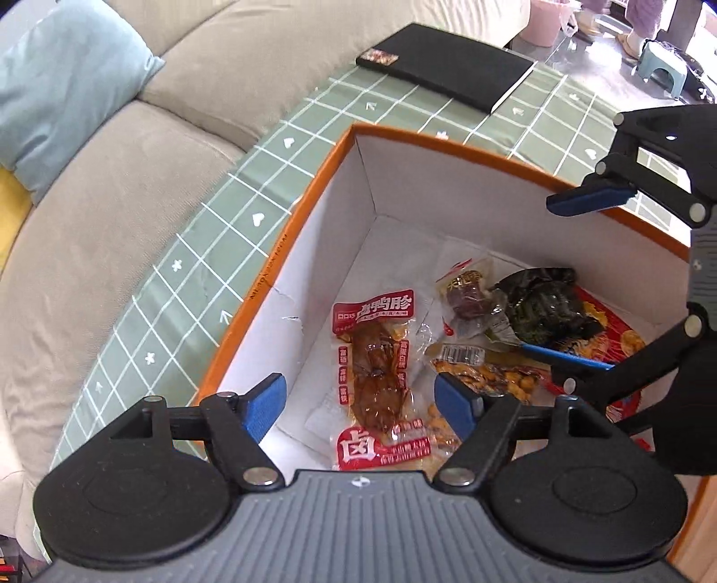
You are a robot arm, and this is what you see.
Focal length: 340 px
What's the camera depth reading for the beige sofa at (x=112, y=202)? Answer in centimetres. -> 39 centimetres
What's the camera depth reading for the orange nut packet at (x=493, y=381)? Answer in centimetres. -> 20 centimetres
What's the camera depth reading for pixel (x=426, y=445)? Answer in centimetres. -> 20 centimetres
What's the camera depth reading for pixel (x=522, y=223)? Answer in centimetres. -> 21 centimetres
